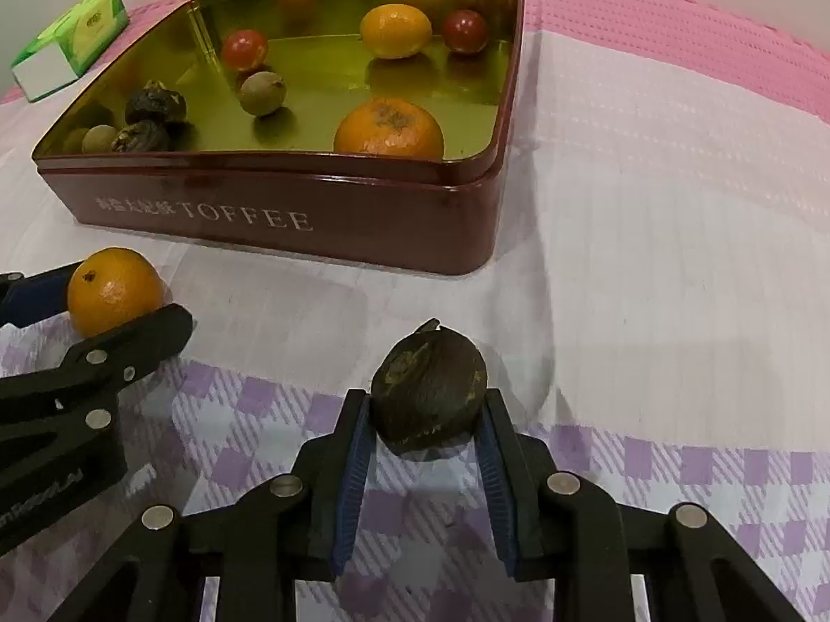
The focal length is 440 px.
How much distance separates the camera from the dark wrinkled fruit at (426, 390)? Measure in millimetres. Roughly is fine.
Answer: 107
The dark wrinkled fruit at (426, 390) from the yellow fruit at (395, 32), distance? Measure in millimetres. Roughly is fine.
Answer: 196
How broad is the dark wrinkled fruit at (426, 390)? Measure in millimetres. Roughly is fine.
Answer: 34
